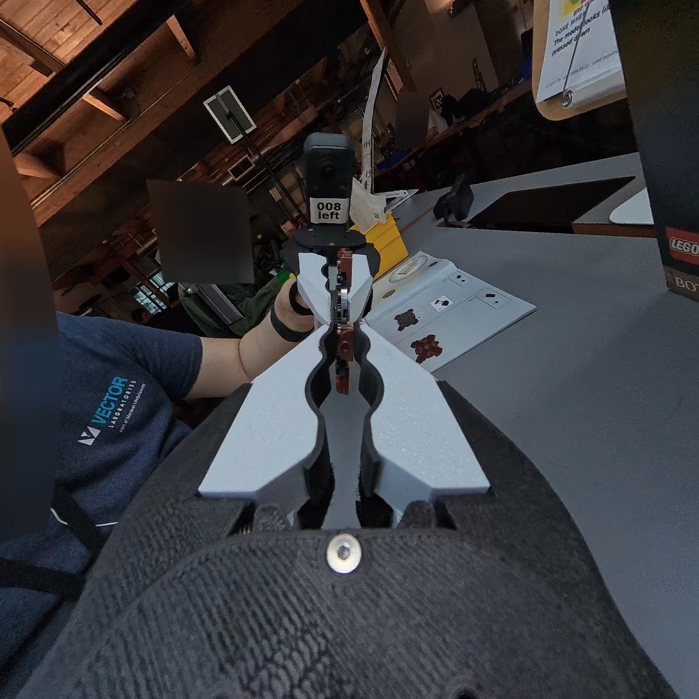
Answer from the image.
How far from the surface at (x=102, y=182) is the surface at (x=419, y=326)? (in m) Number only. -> 5.833
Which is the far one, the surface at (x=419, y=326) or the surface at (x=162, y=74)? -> surface at (x=162, y=74)
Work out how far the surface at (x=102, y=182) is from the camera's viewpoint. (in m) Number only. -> 4.251
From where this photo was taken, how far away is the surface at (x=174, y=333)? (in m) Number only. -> 0.462
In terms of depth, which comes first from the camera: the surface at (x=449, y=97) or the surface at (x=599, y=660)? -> surface at (x=599, y=660)
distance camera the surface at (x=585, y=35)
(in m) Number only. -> 0.251
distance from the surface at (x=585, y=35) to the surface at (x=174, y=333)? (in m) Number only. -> 0.576
